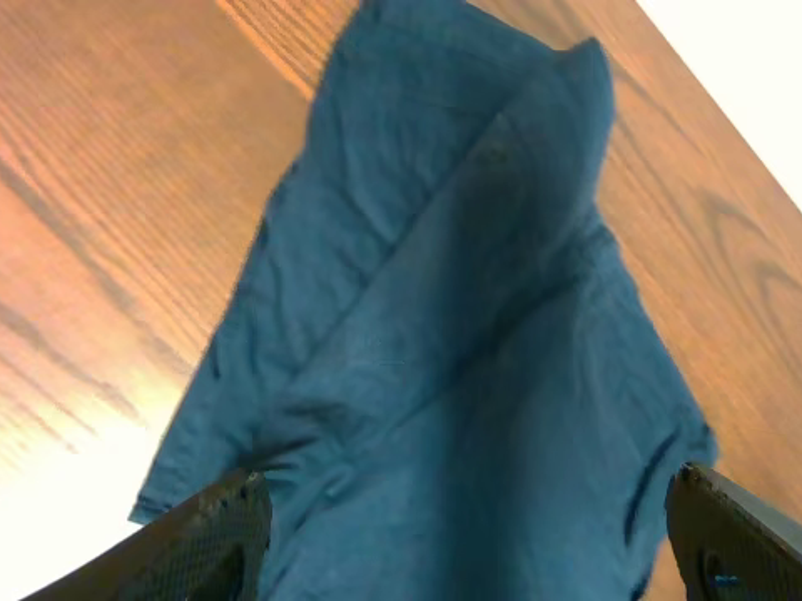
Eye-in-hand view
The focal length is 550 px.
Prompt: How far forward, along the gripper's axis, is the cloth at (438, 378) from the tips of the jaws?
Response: 0.233 m

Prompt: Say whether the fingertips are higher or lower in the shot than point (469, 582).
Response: higher

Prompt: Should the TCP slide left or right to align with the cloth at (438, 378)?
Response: left

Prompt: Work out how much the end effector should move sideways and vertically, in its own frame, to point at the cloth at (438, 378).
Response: left by 0.021 m; down by 0.134 m

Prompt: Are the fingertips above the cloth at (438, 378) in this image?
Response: no

